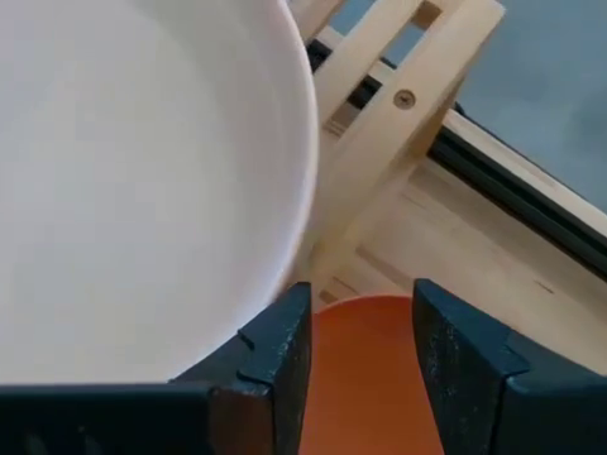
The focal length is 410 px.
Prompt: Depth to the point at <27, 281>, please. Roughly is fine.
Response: 13 cm

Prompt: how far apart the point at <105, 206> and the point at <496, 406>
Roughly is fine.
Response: 12 cm

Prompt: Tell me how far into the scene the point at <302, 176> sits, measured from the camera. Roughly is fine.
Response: 11 cm

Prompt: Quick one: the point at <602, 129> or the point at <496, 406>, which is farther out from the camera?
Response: The point at <602, 129>

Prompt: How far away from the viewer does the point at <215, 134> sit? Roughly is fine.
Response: 13 cm

